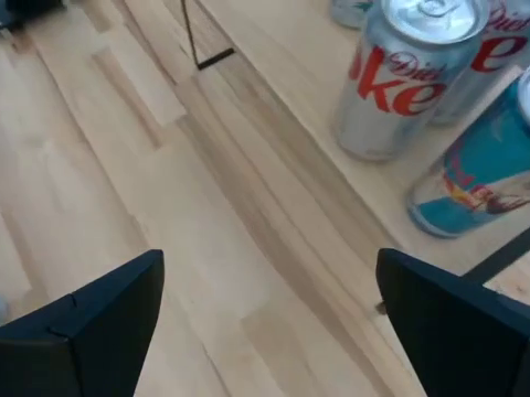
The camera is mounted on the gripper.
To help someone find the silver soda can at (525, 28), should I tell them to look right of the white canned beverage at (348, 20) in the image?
yes
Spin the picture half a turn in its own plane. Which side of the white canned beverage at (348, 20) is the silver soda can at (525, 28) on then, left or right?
left
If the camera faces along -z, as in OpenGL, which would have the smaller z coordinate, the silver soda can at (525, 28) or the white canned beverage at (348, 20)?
the white canned beverage
